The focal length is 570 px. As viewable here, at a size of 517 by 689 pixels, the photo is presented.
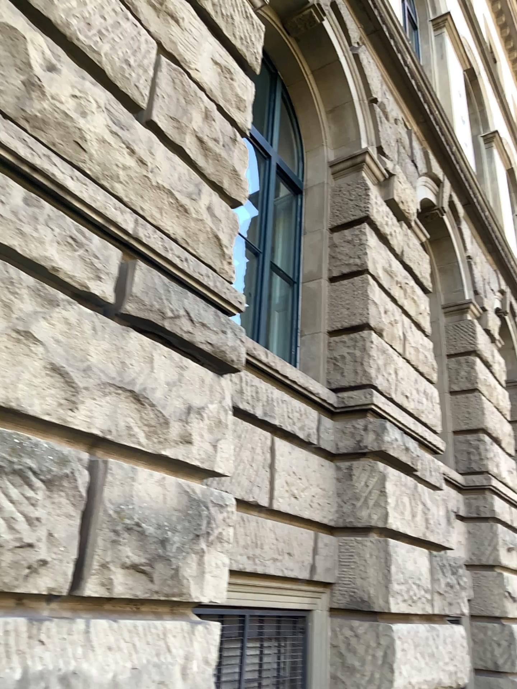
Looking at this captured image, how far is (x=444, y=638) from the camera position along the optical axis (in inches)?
170

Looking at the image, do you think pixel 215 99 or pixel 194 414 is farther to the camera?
pixel 215 99

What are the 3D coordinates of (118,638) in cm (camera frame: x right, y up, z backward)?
(-47, -101, -193)

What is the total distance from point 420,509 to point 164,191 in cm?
356

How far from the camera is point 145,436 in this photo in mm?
2215

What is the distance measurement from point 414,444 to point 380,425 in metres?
0.84

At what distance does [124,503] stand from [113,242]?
3.36ft

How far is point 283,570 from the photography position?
3523 mm

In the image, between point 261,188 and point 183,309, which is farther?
point 261,188

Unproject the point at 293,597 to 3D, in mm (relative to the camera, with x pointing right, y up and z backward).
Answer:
(224, -1619, -3570)

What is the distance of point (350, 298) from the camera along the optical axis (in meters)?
4.68

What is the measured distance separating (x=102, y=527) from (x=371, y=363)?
307 cm

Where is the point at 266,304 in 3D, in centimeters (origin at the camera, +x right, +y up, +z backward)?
(7, 26, -449)

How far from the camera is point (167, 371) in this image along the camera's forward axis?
7.90 ft

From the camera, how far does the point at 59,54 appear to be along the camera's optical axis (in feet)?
7.42

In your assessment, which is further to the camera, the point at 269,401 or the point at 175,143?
the point at 269,401

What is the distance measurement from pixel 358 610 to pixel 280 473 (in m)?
1.00

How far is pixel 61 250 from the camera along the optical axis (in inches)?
80.8

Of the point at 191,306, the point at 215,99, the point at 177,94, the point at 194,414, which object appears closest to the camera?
the point at 194,414

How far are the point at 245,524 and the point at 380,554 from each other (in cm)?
102

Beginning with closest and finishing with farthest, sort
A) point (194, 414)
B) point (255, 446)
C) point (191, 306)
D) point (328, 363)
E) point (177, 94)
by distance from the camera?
1. point (194, 414)
2. point (191, 306)
3. point (177, 94)
4. point (255, 446)
5. point (328, 363)

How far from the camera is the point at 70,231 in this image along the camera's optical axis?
2100 millimetres

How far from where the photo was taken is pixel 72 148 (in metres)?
2.24
